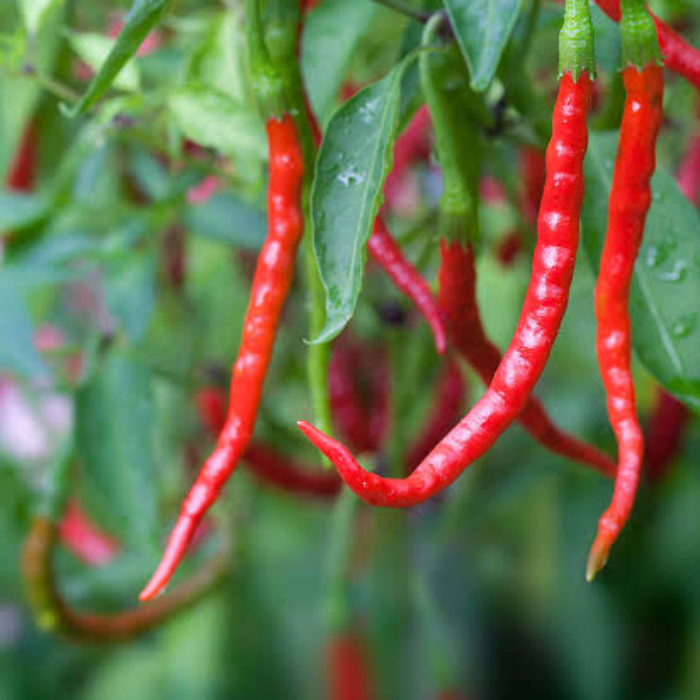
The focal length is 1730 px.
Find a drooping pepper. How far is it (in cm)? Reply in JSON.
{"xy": [627, 242], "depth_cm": 34.9}
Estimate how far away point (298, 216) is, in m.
0.371
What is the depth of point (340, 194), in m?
0.349
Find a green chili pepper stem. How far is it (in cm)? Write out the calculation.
Location: (452, 140)
Edges: (434, 17), (466, 242)
Size in pixels = √((466 − 434)² + (242 − 17)²) = 227 px
Actual size ≈ 4.8 cm
Depth = focal length × actual size / size in pixels = 1730 × 4.8 / 227 = 36.6 cm
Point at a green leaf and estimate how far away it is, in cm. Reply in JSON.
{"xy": [661, 279], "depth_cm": 37.3}
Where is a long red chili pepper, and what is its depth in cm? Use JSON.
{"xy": [539, 287], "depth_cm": 33.5}
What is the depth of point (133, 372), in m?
0.482
